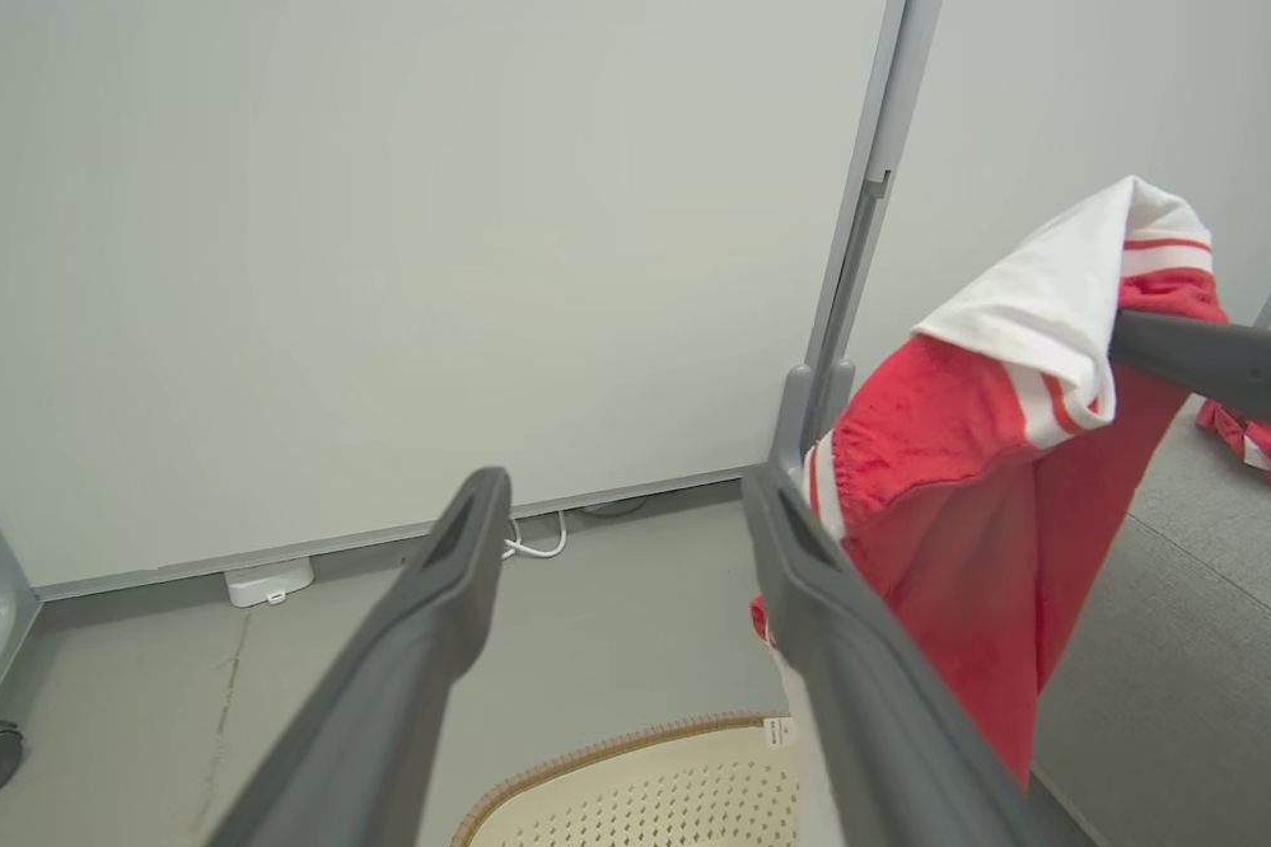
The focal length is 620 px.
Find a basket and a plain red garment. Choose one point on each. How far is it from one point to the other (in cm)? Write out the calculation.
Basket: pixel (643, 824), depth ~ 51.1 cm
Plain red garment: pixel (977, 462), depth ~ 17.9 cm
Gap in the image plane ~ 33.1 cm
Depth gap = 51.1 - 17.9 = 33.2 cm
Straight-line distance = sqrt(gap in the image plane**2 + depth gap**2) = sqrt(33.1**2 + 33.2**2) = 46.9 cm
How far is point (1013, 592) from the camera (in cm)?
22.7
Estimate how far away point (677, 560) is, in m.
0.901
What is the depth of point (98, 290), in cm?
53.9
